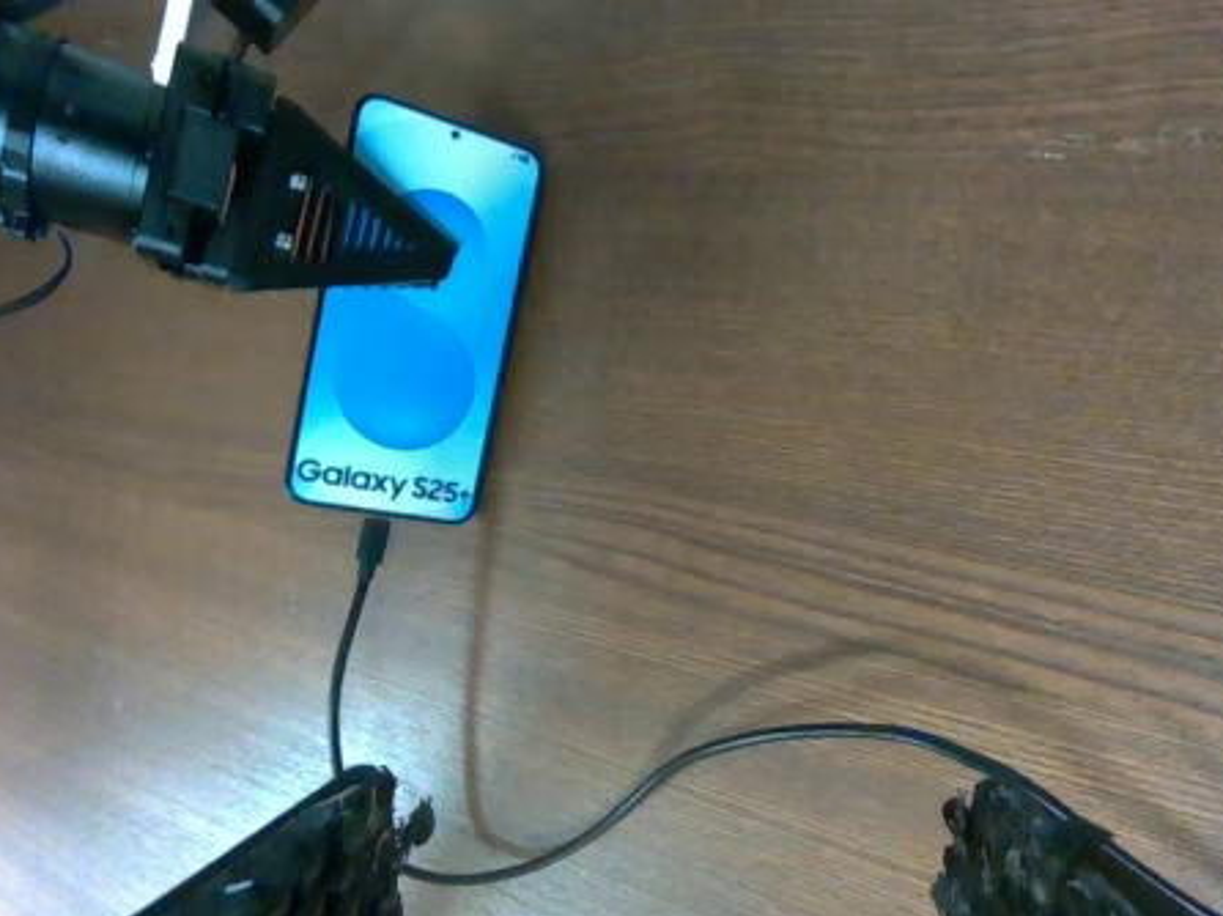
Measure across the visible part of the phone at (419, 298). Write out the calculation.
Actual size: about 16.1 cm
Edge pixels: (378, 514), (453, 121)
Size in pixels = sqrt((453 - 378)^2 + (514 - 121)^2) = 400 px
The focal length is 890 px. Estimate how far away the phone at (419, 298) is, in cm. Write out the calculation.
Distance = focal length * actual size / size in pixels = 890 * 16.1 / 400 = 35.8 cm
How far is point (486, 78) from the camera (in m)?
0.400
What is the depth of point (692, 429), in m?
0.337
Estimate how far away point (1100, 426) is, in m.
0.271
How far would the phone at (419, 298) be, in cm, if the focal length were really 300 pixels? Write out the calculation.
Distance = focal length * actual size / size in pixels = 300 * 16.1 / 400 = 12.1 cm
